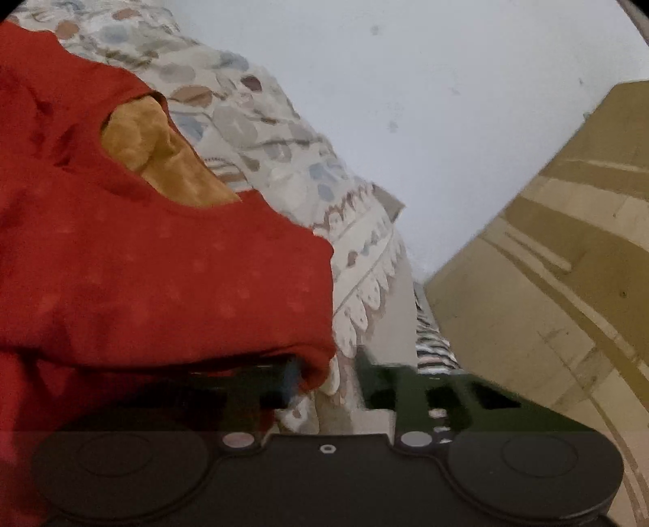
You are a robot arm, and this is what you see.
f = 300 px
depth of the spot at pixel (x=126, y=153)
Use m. Looks like 0.184 metres.
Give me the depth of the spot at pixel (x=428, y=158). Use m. Roughly 1.183 metres from the viewpoint.
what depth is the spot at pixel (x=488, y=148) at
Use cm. 112.2 centimetres.
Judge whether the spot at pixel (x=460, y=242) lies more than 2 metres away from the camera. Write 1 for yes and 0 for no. 0
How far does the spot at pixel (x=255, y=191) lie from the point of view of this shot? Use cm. It's 28.0 centimetres away.
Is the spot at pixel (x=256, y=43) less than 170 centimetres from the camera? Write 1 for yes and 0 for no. 1
